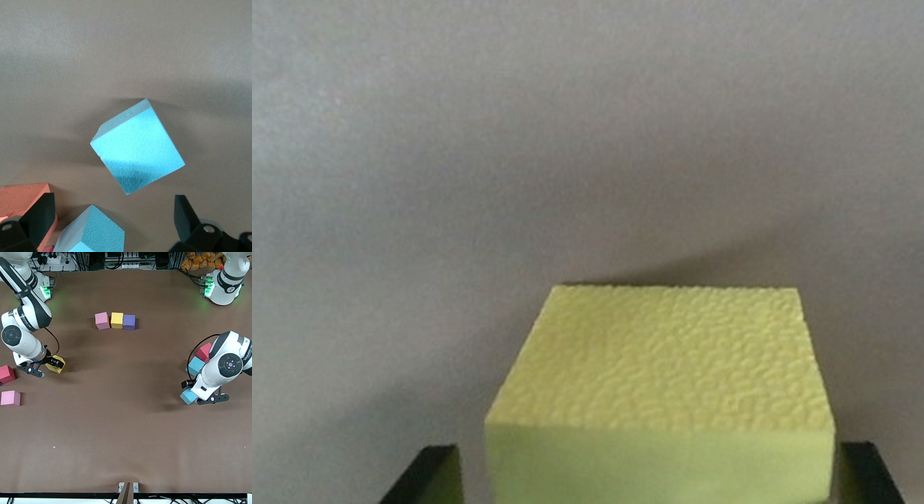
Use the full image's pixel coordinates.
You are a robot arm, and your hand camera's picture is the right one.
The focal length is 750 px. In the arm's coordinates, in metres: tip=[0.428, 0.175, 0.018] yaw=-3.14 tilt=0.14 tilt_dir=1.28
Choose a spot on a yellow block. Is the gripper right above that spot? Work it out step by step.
Yellow block: pixel (659, 499)
Going straight down, the gripper lands at: (651, 462)
Gap right in the image ≈ 0.005 m
Gap up in the image ≈ 0.016 m, after correcting for the viewing angle (in raw pixels, the point is below the landing spot)
Image right, in the arm's axes = (cos(yaw), sin(yaw)) = (cos(-3.14), sin(-3.14)) = (-1.000, -0.002)
Image up, in the arm's axes = (-sin(yaw), cos(yaw)) = (0.002, -1.000)
Move = gap right × image right + gap up × image up = 0.005 × (-1.000, -0.002) + 0.016 × (0.002, -1.000) = (-0.005, -0.016) m
New position = tip + move = (0.428, 0.175) + (-0.005, -0.016) = (0.423, 0.159) m
Distance to move = √((-0.005)² + (-0.016)²) = 0.017 m
Lined up (within 0.02 m)? 0.017 < 0.02, so yes
